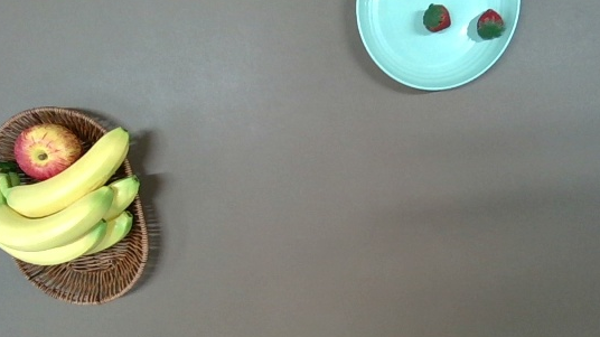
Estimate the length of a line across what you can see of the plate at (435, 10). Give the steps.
Actual span ≈ 19.8 cm
Endpoints: (356, 10), (518, 10)
Span in pixels = 518 - 356 = 162 px
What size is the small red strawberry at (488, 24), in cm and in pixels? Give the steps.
Actual span ≈ 3.3 cm
Endpoints: (480, 16), (499, 35)
Span in pixels = √((499 - 480)² + (35 - 16)²) = 27 px
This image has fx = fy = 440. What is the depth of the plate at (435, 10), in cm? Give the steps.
Depth = focal length · actual span / span in pixels = 440 · 19.8 / 162 = 53.8 cm
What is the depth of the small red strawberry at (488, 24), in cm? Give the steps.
Depth = focal length · actual span / span in pixels = 440 · 3.3 / 27 = 53.8 cm
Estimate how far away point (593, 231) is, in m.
0.61
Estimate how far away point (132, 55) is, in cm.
57.1
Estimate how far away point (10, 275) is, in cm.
64.9
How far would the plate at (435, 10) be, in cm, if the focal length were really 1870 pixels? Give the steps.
Depth = focal length · actual span / span in pixels = 1870 · 19.8 / 162 = 228.6 cm
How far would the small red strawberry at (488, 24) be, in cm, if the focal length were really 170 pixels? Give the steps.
Depth = focal length · actual span / span in pixels = 170 · 3.3 / 27 = 20.8 cm
